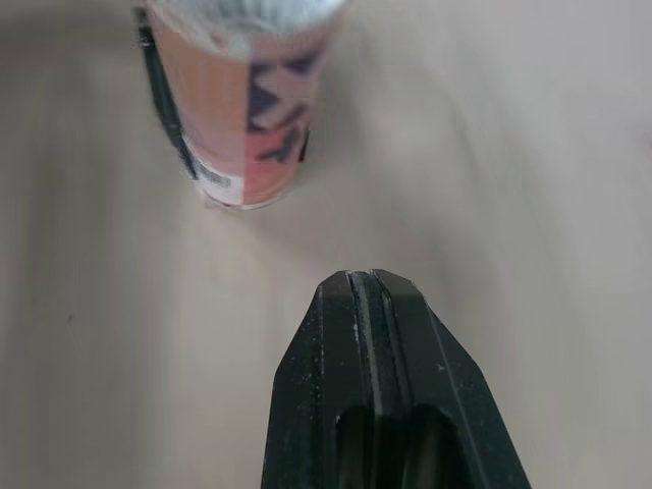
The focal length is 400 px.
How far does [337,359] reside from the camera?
0.063m

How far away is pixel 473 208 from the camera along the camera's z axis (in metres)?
0.280

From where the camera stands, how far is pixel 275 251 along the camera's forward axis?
0.241 meters

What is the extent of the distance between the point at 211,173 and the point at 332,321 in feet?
0.507

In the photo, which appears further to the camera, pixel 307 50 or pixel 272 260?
pixel 272 260

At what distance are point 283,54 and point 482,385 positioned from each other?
107 millimetres

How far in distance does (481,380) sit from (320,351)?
1.02 inches

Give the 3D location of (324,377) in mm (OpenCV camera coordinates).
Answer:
(0, 20, 60)

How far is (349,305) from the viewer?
74 mm

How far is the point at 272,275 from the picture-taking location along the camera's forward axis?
234 mm

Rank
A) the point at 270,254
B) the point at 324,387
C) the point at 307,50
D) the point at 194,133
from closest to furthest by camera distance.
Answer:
the point at 324,387 < the point at 307,50 < the point at 194,133 < the point at 270,254

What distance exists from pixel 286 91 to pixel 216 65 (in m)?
0.026

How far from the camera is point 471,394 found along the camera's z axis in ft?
0.197

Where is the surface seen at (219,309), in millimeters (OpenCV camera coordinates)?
(-59, 34, 219)

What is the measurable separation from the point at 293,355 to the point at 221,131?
0.120 meters

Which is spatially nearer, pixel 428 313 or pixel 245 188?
pixel 428 313

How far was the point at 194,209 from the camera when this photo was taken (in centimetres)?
24.3

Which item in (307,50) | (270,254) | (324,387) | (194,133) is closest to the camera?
(324,387)

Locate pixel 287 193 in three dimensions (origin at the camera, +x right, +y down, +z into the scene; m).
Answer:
(-0.025, -0.035, 0.259)

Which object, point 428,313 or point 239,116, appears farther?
point 239,116

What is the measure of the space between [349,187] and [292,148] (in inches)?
3.18

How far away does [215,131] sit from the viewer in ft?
0.534

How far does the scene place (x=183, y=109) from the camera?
160 mm
